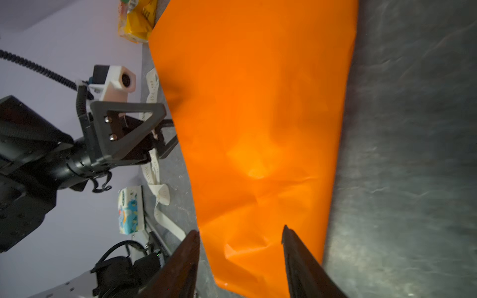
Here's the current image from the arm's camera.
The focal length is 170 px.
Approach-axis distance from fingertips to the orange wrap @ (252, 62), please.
125 millimetres
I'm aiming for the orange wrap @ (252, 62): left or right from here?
right
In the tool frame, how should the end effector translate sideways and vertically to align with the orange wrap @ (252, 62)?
14 millimetres to the right / 79 millimetres up
